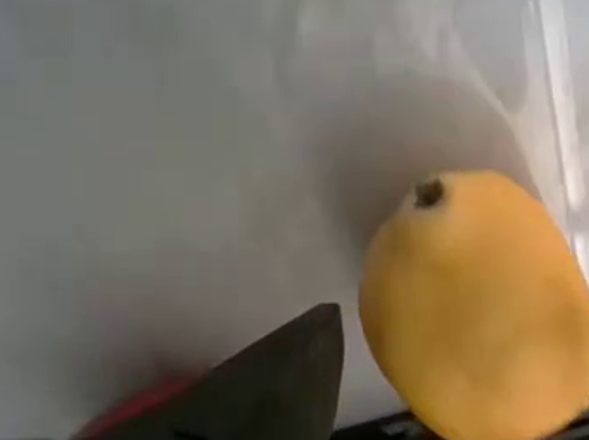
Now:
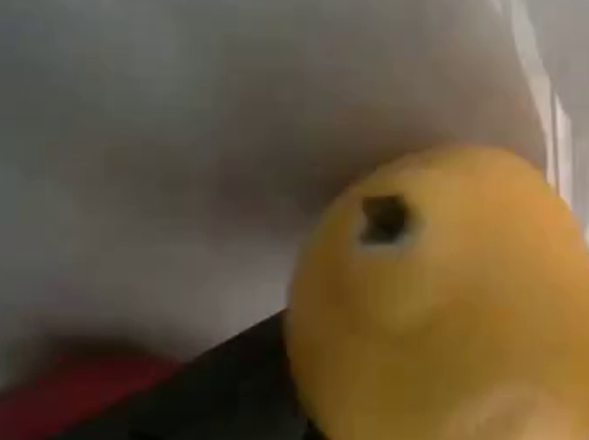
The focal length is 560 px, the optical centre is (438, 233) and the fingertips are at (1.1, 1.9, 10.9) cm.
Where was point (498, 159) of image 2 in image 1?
[501, 179]
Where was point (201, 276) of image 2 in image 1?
[279, 297]
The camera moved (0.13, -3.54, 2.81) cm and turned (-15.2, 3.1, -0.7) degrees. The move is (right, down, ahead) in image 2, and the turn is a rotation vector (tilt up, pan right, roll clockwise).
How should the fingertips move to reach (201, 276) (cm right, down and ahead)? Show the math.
Match in image 1: (279, 297)
Lens distortion: small
Corrected for the turn = (279, 297) rotated by (15.2, -3.1, 0.7) degrees = (245, 145)
Disparity in y = 145 − 276 = -131 px
Pixels from centre = 145 − 233 = -88 px
Depth = (focal length × move down − pixels from centre × move ahead) / disparity = (560 × (-3.54) − (-88) × 2.81) / (-131) = (-1982.4 − (-247.28)) / (-131) = -1735.12 / (-131) = 13.2 cm
Right of the camera = (x − centre x) × depth / focal length = (201 − 438) × 13.2 / 560 = -5.6 cm
Down from the camera = (y − centre y) × depth / focal length = (276 − 233) × 13.2 / 560 = 1.0 cm
From the fingertips = (right, down, depth) − fingertips = (-5.6, 1.0, 13.2) − (1.1, 1.9, 10.9) = (-6.7, -0.9, 2.3) cm
If I closed now, would that point be between the fingertips? no
